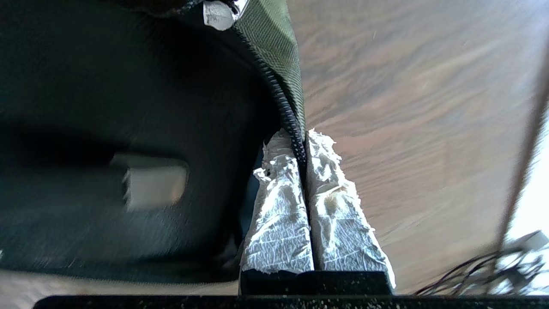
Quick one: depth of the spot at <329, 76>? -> 345 millimetres
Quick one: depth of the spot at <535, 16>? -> 368 millimetres
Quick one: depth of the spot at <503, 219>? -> 704 millimetres
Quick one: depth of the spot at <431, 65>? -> 376 millimetres
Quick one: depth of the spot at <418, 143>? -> 464 millimetres
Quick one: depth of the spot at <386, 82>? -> 374 millimetres
